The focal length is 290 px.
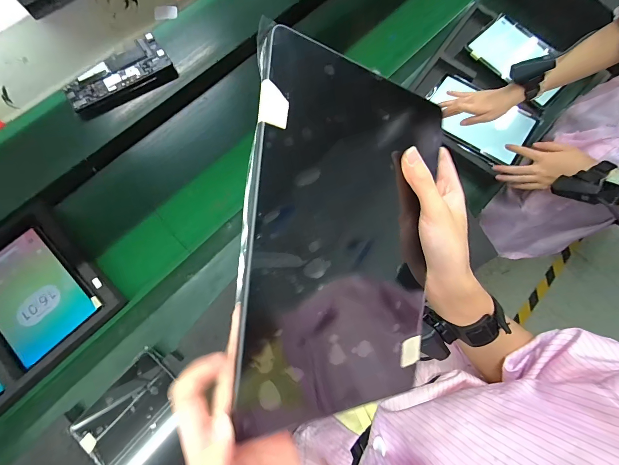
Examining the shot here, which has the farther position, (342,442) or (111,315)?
(111,315)

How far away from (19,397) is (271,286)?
26.11 inches

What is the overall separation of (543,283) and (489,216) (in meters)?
0.991

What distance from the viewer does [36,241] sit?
625 mm

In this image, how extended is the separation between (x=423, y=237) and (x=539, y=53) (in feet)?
3.168

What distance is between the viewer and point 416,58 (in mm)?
789

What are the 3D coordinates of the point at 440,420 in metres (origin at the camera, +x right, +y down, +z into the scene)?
(0.114, 0.163, 0.249)

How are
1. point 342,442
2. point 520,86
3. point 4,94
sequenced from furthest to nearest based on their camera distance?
point 520,86 → point 342,442 → point 4,94

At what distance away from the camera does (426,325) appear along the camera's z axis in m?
0.301

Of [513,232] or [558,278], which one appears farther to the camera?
[558,278]

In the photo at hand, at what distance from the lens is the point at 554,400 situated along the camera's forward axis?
0.220 m

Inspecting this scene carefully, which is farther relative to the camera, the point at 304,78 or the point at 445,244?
the point at 445,244

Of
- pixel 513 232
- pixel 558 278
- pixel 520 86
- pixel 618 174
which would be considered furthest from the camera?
pixel 558 278

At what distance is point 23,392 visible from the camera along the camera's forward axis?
53.7 centimetres

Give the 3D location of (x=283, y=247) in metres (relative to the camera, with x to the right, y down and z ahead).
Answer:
(-0.016, 0.009, 0.184)

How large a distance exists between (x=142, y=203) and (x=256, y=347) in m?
0.654

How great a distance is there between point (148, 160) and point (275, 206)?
2.092 feet

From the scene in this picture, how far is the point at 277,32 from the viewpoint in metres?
0.173

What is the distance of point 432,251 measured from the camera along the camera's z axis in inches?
9.52

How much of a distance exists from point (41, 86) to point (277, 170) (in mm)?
203

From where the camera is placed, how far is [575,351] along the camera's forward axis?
0.251 meters

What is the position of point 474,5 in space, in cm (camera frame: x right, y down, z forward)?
(47.8, -65.4, 82.6)

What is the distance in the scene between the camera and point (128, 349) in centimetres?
56.3
